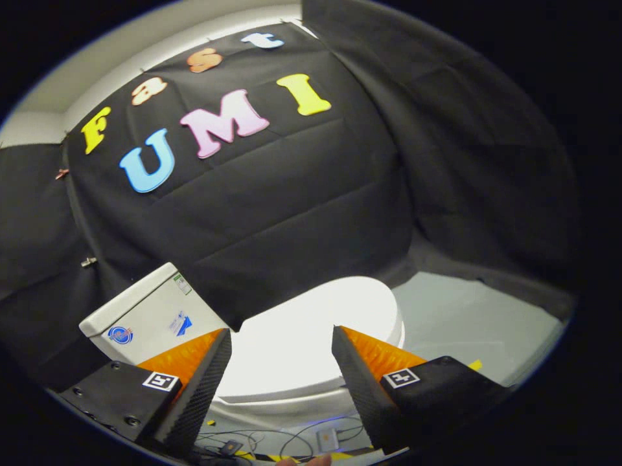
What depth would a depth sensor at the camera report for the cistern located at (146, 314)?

31 centimetres

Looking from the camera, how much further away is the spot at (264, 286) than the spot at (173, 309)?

53 centimetres

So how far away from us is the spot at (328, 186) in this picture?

89 centimetres

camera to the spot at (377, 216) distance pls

96 centimetres

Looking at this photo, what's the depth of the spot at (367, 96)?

84 centimetres

